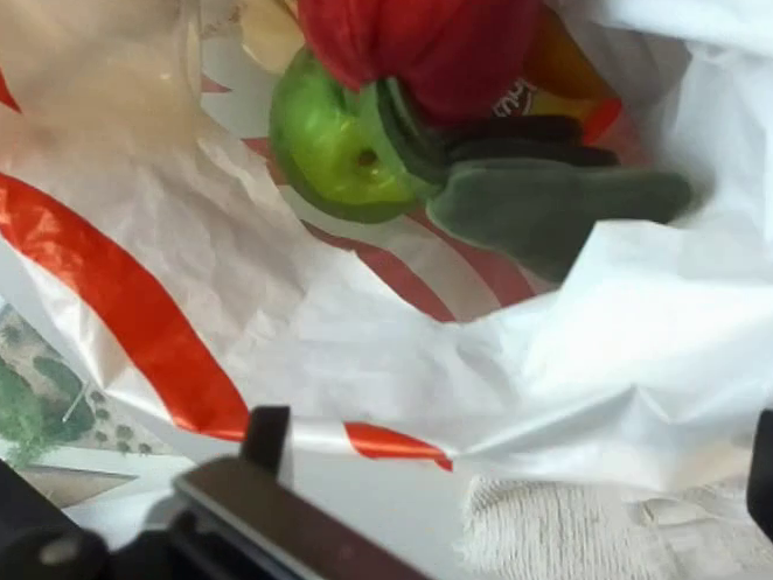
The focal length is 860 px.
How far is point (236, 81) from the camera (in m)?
0.363
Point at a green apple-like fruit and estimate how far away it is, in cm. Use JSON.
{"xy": [331, 147], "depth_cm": 33.0}
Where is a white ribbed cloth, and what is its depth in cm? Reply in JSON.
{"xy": [564, 538], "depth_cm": 54.1}
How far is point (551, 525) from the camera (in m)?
0.545
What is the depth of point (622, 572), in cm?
52.2
